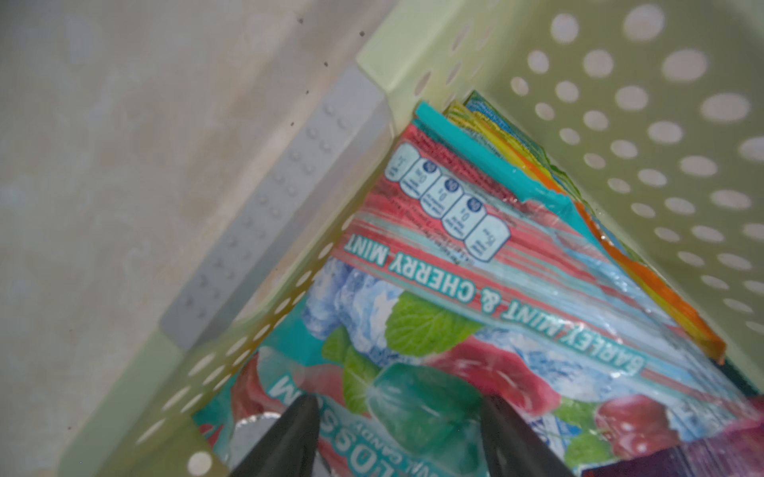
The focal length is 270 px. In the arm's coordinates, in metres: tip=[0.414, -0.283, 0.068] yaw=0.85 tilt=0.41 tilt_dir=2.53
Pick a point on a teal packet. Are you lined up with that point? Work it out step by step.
Teal packet: pixel (454, 322)
Going straight down, the gripper lands at: (391, 403)
Gap right in the picture ≈ 0.018 m
Gap up in the picture ≈ 0.034 m
Picture right, in the arm's axes = (cos(yaw), sin(yaw)) = (cos(0.85), sin(0.85)) = (0.660, 0.751)
Picture up, in the arm's axes = (-sin(yaw), cos(yaw)) = (-0.751, 0.660)
Move = gap right * picture right + gap up * picture up = 0.018 * (0.660, 0.751) + 0.034 * (-0.751, 0.660) = (-0.014, 0.036) m
New position = tip + move = (0.414, -0.283) + (-0.014, 0.036) = (0.400, -0.247) m
Distance to move = sqrt((-0.014)^2 + 0.036^2) = 0.039 m
Lined up (within 0.02 m)? 0.039 >= 0.02, so no
